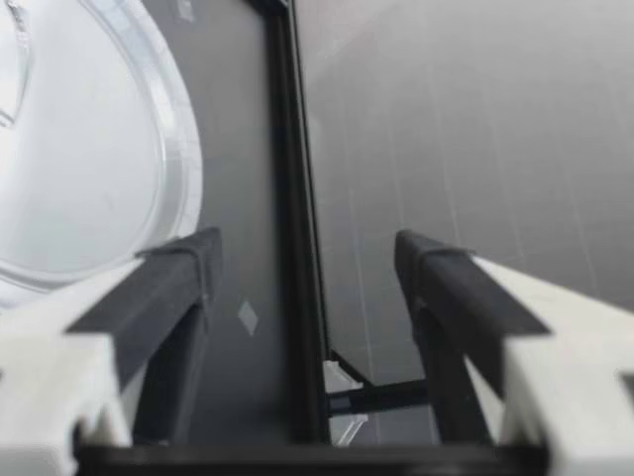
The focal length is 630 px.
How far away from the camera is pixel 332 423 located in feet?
1.706

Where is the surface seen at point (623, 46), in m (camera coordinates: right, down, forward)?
(0.253, -0.164, 0.514)

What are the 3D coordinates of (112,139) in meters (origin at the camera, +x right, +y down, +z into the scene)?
(-0.134, -0.072, 0.418)

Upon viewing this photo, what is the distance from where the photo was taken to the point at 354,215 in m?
0.591

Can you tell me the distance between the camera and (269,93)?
631 millimetres

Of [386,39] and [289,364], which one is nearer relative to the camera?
[289,364]

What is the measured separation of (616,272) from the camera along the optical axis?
1.541 feet

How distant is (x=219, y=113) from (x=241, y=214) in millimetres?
90

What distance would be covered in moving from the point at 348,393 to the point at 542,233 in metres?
0.202

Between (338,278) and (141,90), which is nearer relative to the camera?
(141,90)

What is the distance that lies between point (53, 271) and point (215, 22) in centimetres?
31.9

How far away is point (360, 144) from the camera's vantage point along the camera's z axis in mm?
608

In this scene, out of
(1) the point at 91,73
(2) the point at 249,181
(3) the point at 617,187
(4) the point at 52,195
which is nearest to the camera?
(4) the point at 52,195

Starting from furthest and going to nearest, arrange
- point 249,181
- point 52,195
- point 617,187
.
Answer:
1. point 249,181
2. point 617,187
3. point 52,195

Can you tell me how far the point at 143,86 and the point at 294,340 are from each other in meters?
0.247

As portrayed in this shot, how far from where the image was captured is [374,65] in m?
0.623

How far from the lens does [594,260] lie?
1.574 ft

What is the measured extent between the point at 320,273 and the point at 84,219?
0.249 m

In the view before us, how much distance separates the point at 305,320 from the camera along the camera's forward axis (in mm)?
562

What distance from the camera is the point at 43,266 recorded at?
1.133 ft

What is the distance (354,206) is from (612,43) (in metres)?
0.257

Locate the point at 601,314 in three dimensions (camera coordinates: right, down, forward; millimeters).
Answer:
(34, 8, 75)

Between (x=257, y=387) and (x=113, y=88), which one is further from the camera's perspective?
(x=257, y=387)
